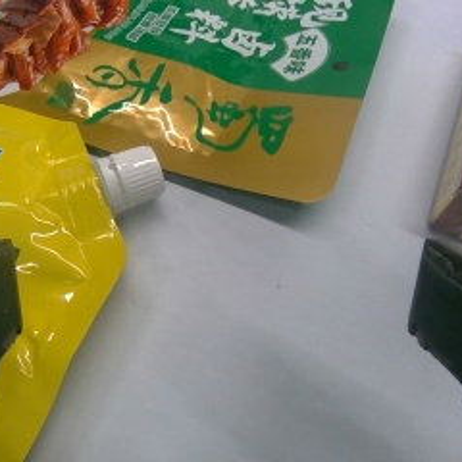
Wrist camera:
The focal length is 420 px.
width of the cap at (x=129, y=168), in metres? 0.021m
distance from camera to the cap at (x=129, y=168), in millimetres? 152mm
